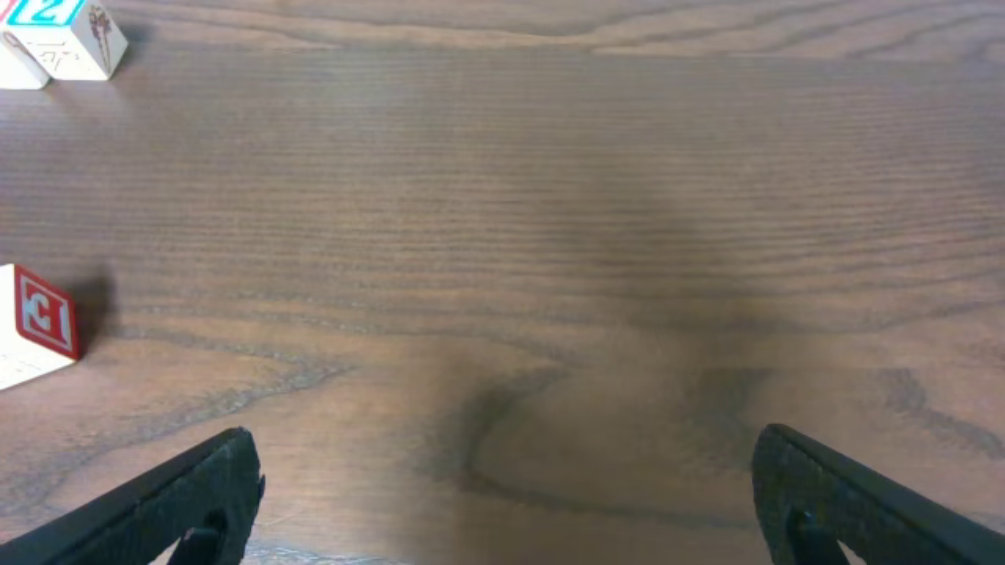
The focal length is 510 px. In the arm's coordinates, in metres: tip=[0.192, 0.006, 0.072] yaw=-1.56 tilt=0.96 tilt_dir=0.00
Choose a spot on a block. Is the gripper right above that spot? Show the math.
Block: at (40, 347)
Spot straight below the gripper: (493, 514)
Gap right in the image ≈ -0.156 m
Gap up in the image ≈ 0.048 m
Image right, in the arm's axes = (cos(yaw), sin(yaw)) = (cos(-1.56), sin(-1.56)) = (0.011, -1.000)
Image up, in the arm's axes = (-sin(yaw), cos(yaw)) = (1.000, 0.011)
Move = gap right × image right + gap up × image up = -0.156 × (0.011, -1.000) + 0.048 × (1.000, 0.011) = (0.046, 0.157) m
Target = tip + move = (0.192, 0.006) + (0.046, 0.157) = (0.238, 0.163) m
Distance to move = √(0.046² + 0.157²) = 0.164 m
Lined up (within 0.02 m)? 0.164 ≥ 0.02, so no
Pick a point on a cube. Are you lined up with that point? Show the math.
Cube: at (25, 72)
Spot straight below the gripper: (493, 514)
Gap right in the image ≈ -0.232 m
Gap up in the image ≈ 0.192 m
Image right, in the arm's axes = (cos(yaw), sin(yaw)) = (cos(-1.56), sin(-1.56)) = (0.011, -1.000)
Image up, in the arm's axes = (-sin(yaw), cos(yaw)) = (1.000, 0.011)
Move = gap right × image right + gap up × image up = -0.232 × (0.011, -1.000) + 0.192 × (1.000, 0.011) = (0.189, 0.234) m
Target = tip + move = (0.192, 0.006) + (0.189, 0.234) = (0.381, 0.240) m
Distance to move = √(0.189² + 0.234²) = 0.301 m
Lined up (within 0.02 m)? 0.301 ≥ 0.02, so no
